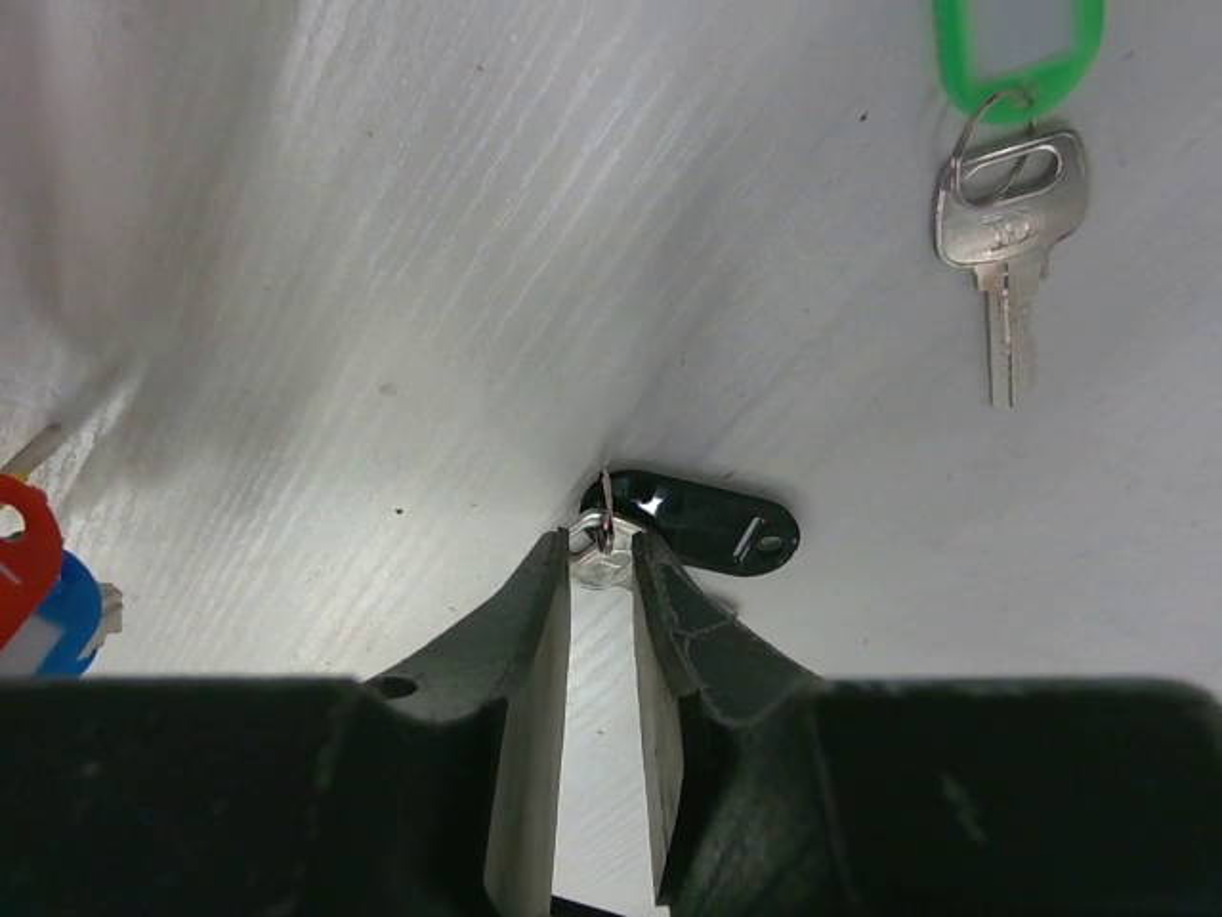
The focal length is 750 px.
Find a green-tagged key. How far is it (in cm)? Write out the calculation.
Location: (999, 46)
Edge pixels: (940, 62), (1091, 62)
Apparent size = 1091 - 940 = 151 px
Real size ~ 2.3 cm
Distance = focal length * real size / apparent size = 750 * 2.3 / 151 = 11.4 cm
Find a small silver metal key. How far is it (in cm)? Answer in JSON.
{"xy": [1003, 237], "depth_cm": 12.7}
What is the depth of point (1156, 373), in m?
0.14
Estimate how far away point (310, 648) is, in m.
0.18
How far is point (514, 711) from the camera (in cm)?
6.5
